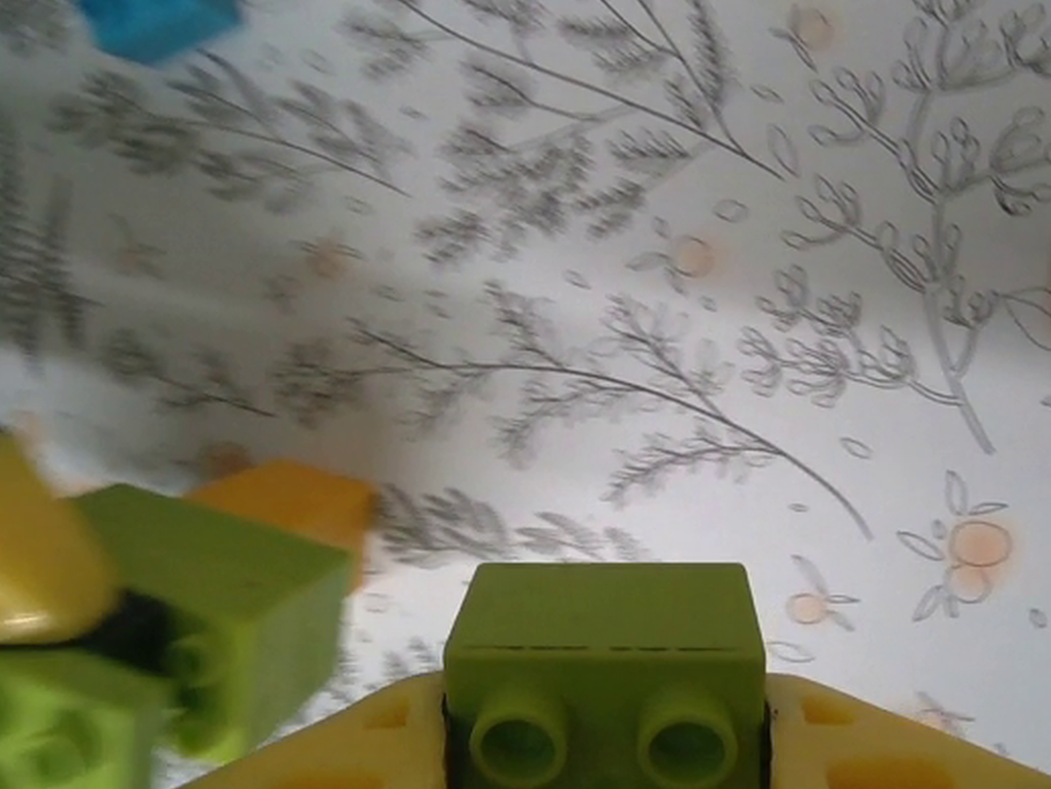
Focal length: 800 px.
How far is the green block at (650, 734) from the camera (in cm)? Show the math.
Physical size ≈ 3.2 cm
Endpoints: (449, 734), (766, 734)
Size in the image = 766 - 449 = 317 px
Distance from the camera = focal length · physical size / size in the image = 800 · 3.2 / 317 = 8.1 cm
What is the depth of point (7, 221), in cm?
23.2
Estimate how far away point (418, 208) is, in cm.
20.1
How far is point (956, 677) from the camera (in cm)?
18.8
